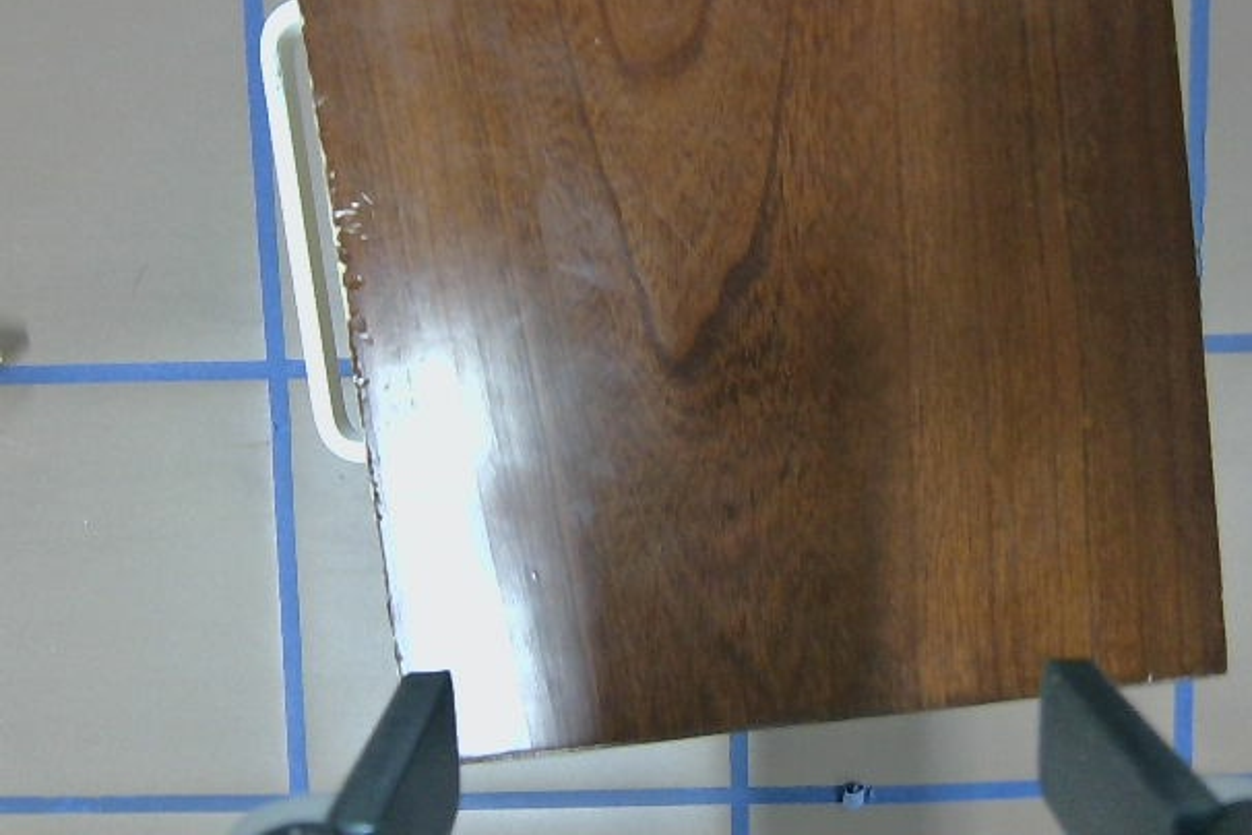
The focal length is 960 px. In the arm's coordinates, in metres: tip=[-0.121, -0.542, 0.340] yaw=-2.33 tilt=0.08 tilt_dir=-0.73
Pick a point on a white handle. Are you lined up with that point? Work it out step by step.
White handle: at (282, 29)
Spot straight below the gripper: (712, 515)
Offset right in the image ~ -0.151 m
Offset up in the image ~ 0.167 m
Image right, in the arm's axes = (cos(yaw), sin(yaw)) = (cos(-2.33), sin(-2.33)) = (-0.688, -0.725)
Image up, in the arm's axes = (-sin(yaw), cos(yaw)) = (0.725, -0.688)
Move = offset right * image right + offset up * image up = -0.151 * (-0.688, -0.725) + 0.167 * (0.725, -0.688) = (0.225, -0.005) m
New position = tip + move = (-0.121, -0.542) + (0.225, -0.005) = (0.104, -0.547) m
Distance to move = sqrt(0.225**2 + (-0.005)**2) = 0.225 m
Lined up (within 0.02 m)? 0.225 >= 0.02, so no
